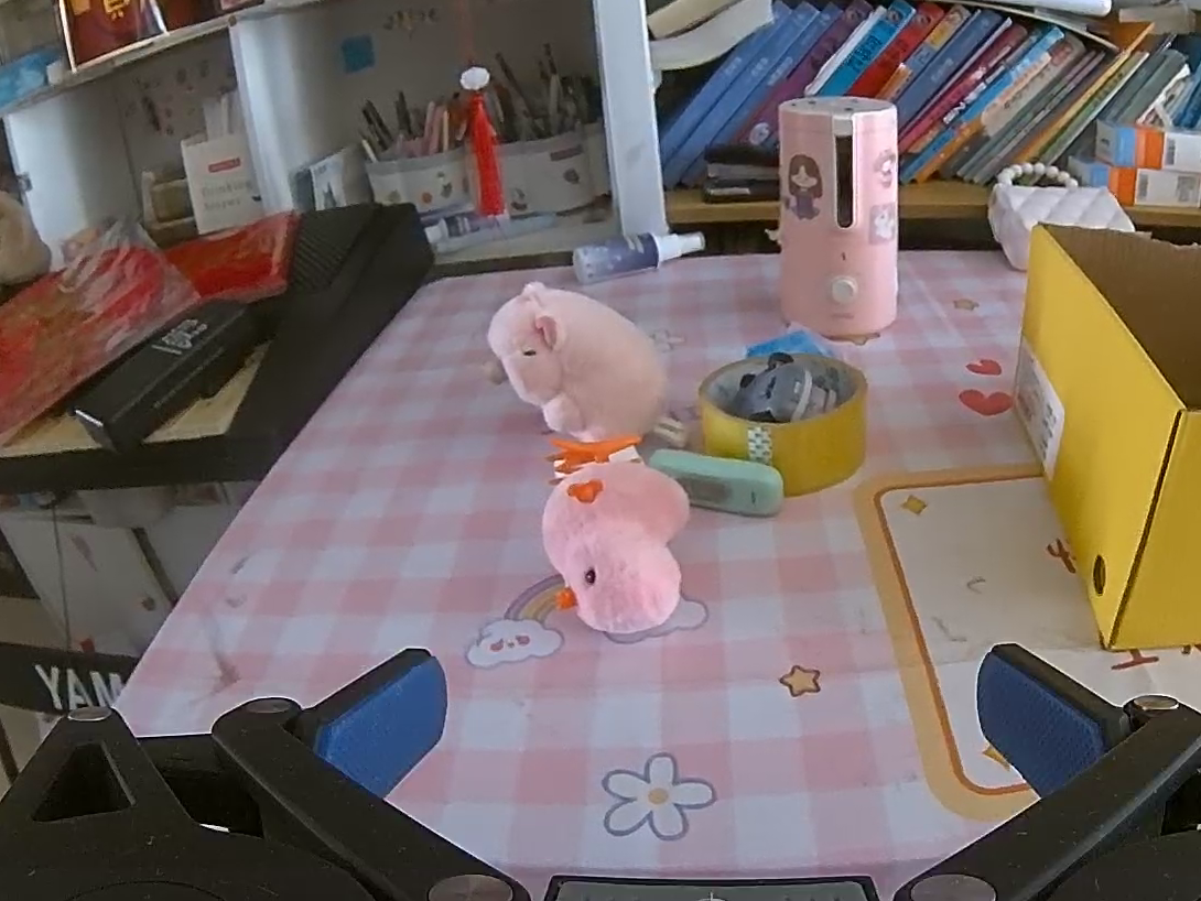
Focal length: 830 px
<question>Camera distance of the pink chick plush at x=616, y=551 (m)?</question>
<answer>~0.335 meters.</answer>
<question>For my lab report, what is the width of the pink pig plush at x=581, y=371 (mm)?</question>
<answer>~70 millimeters.</answer>
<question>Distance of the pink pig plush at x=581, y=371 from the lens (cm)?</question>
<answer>~43.5 centimeters.</answer>
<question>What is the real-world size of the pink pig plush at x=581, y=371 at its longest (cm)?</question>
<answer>~10.6 centimeters.</answer>
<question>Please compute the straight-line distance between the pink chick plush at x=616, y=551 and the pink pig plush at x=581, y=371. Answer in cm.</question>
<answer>~13.4 centimeters.</answer>
